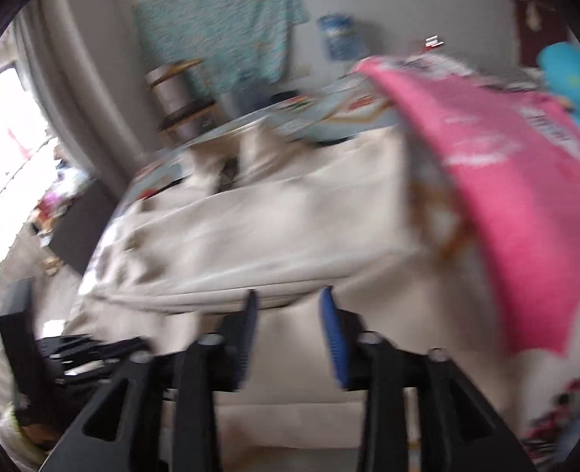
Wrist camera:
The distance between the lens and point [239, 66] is 149.8 cm.
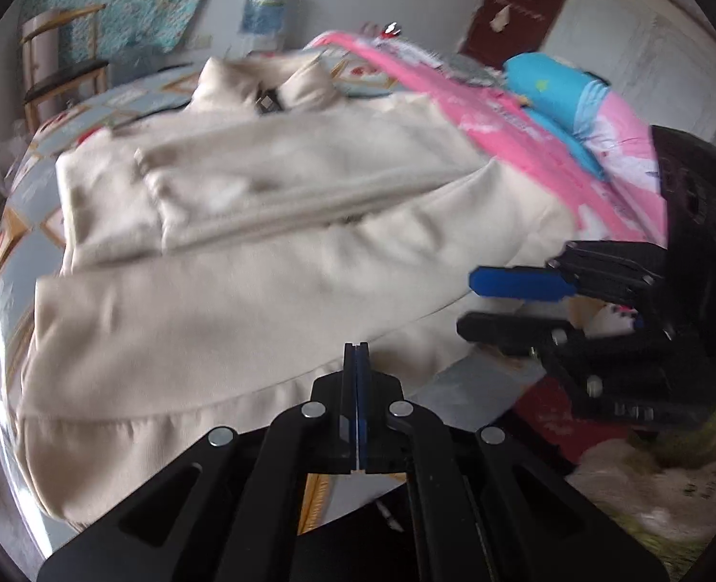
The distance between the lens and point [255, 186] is 19.1 cm.
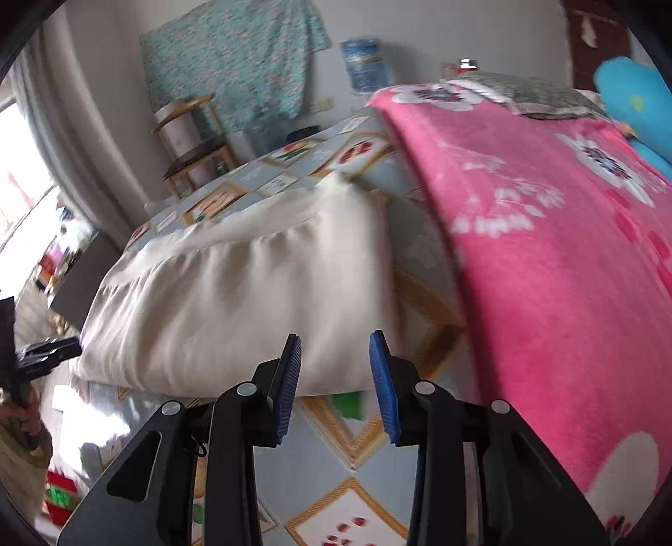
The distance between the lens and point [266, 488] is 13.9 cm.
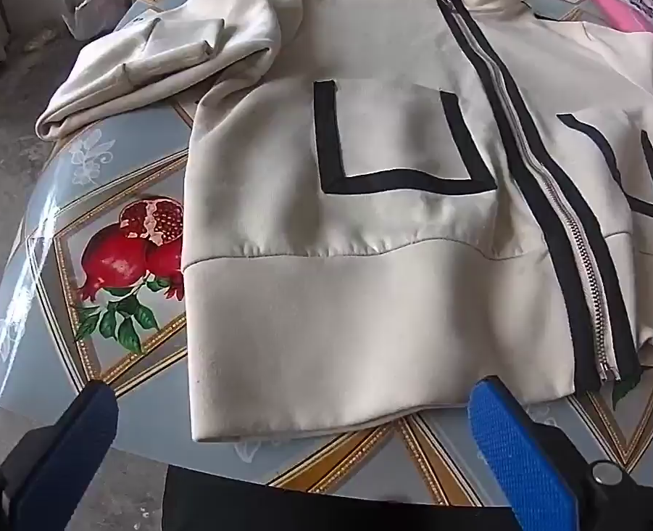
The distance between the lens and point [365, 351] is 20.8 cm.
